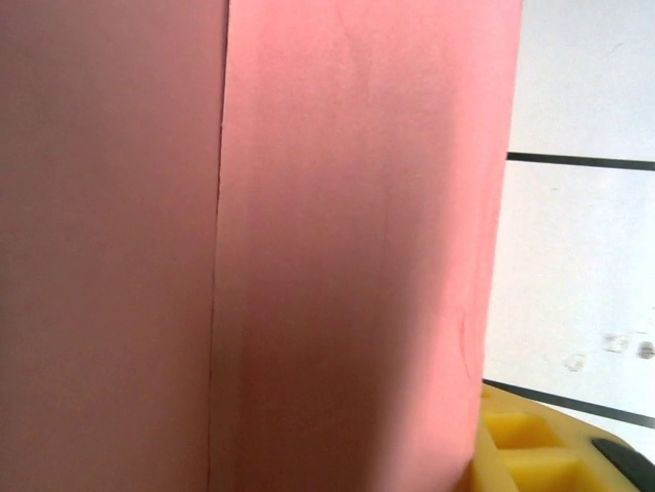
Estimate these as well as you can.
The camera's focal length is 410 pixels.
Does the spot at pixel x=626, y=260 fall at a range of less than 31 cm from the camera? Answer yes or no. Yes
Depth estimate for the spot at pixel x=544, y=71, please. Give it in cm. 18.2
please estimate depth for the spot at pixel x=569, y=208
Give it in cm. 16.9
What distance is the spot at pixel x=269, y=414 from the camera at? Give it in cm. 5.5
What's the camera depth reading for the spot at pixel x=531, y=55? Give it in cm. 18.5
Which is nearer to us in this shot, the spot at pixel x=429, y=185 or the spot at pixel x=626, y=387? spot at pixel x=429, y=185
